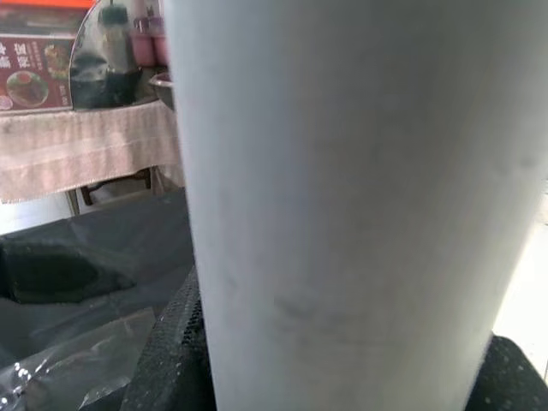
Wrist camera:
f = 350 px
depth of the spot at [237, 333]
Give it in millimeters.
61
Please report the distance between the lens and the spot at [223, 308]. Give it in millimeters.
61
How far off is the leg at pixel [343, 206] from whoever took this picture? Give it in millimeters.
49
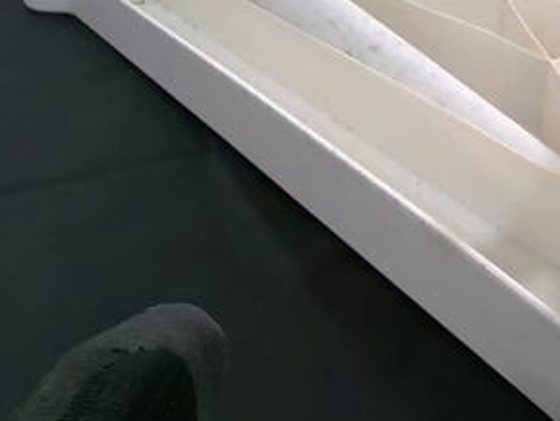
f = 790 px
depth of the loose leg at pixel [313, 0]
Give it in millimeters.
333
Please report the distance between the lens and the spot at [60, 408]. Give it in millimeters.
74
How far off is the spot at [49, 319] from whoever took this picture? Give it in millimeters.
239
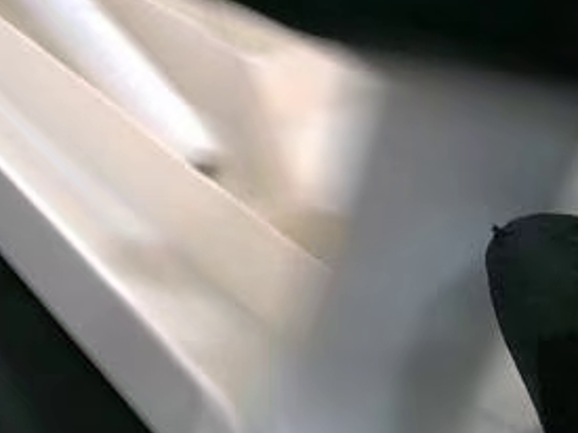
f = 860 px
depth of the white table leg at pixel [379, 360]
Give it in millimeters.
116
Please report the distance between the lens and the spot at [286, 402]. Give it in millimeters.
130
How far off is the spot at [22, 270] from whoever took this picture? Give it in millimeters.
217
